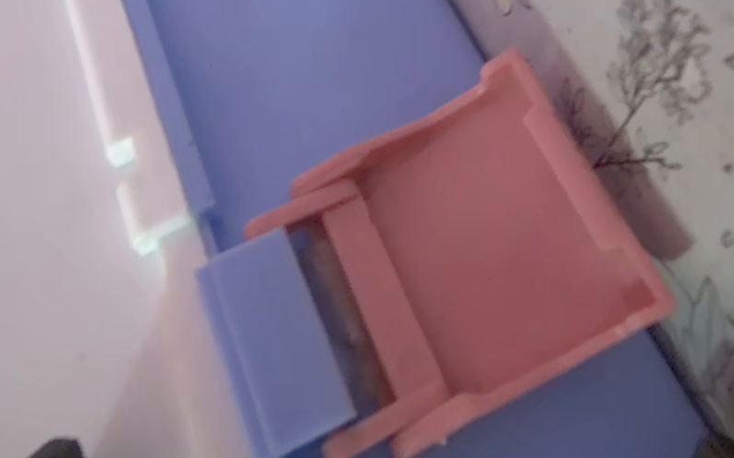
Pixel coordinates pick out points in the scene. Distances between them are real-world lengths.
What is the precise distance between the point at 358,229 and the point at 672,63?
2.12 inches

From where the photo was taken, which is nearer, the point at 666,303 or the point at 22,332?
the point at 666,303

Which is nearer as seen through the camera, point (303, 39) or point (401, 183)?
point (401, 183)

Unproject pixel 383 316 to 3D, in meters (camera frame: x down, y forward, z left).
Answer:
(0.012, 0.102, -0.003)

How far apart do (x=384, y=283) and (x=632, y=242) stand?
40 mm

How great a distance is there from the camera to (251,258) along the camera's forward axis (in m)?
0.101

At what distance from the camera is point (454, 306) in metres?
0.105

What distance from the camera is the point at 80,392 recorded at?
0.112 metres

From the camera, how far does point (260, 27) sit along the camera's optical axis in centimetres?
13.1

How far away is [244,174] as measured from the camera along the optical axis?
0.394 ft

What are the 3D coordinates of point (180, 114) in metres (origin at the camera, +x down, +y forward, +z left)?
(-0.021, 0.119, 0.036)

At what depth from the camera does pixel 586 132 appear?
112 mm

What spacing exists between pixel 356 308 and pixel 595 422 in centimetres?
4.4

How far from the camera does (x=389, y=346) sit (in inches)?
3.98

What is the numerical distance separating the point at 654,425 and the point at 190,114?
9.9 cm

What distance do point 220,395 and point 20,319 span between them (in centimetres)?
4.1

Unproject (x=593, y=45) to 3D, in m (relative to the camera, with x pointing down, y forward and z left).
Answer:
(-0.029, 0.098, -0.038)

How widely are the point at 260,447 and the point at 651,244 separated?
71mm

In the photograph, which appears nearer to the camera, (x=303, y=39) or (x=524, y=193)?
(x=524, y=193)

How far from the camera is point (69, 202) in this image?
0.400 feet

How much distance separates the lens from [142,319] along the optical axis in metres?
0.114
